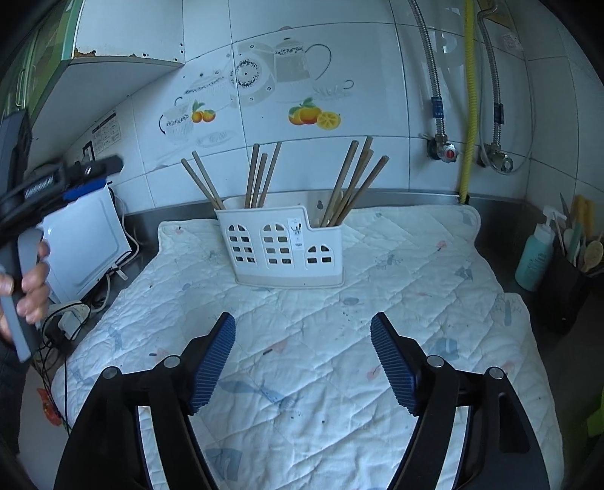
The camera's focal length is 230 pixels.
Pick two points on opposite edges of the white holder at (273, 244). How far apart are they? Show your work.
Actual size ~ 15.6 cm
Opposite edges: (276, 193), (282, 287)
Apparent size = sqrt((282 - 276)**2 + (287 - 193)**2) = 94 px
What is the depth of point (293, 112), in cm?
38.8
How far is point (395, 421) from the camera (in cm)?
17.5
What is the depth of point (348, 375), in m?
0.234
